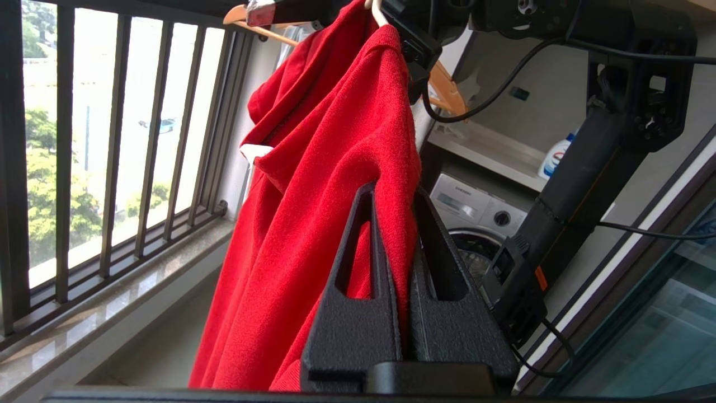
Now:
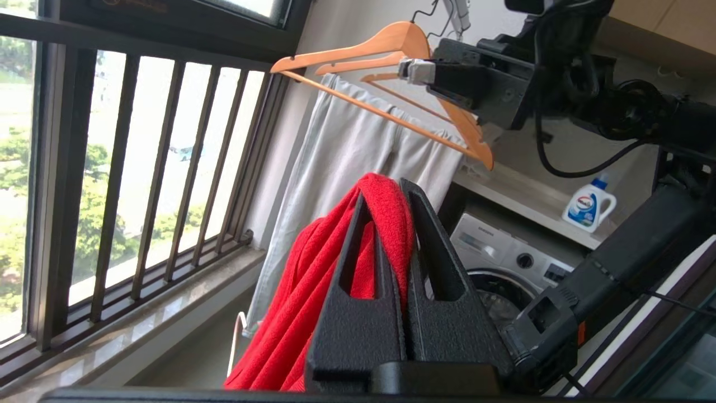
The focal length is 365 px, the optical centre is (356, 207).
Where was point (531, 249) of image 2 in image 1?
[508, 207]
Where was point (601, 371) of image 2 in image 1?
[576, 318]
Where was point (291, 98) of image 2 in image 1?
[257, 57]
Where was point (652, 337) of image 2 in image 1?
[622, 285]
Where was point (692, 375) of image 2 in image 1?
[656, 317]
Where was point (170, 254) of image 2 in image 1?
[139, 229]
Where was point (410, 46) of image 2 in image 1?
out of view
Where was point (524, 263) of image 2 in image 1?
[501, 221]
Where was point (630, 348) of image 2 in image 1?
[601, 297]
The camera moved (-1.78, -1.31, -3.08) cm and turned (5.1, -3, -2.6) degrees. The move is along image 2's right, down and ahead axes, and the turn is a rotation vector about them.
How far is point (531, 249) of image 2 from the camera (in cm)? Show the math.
In image 1: (508, 207)
Lens distortion: small
Without the rotation = (508, 207) rotated by (-5.1, 3, 2.6) degrees = (531, 248)
Parallax in y = 248 − 249 = -1 px, too small to triangulate
Depth by eye ≈ 141.6 cm
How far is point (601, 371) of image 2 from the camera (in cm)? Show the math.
In image 1: (576, 318)
Lens distortion: small
Without the rotation = (576, 318) rotated by (-5.1, 3, 2.6) degrees = (605, 370)
Parallax in x = 605 − 601 = 4 px, too small to triangulate
Depth by eye ≈ 132.4 cm
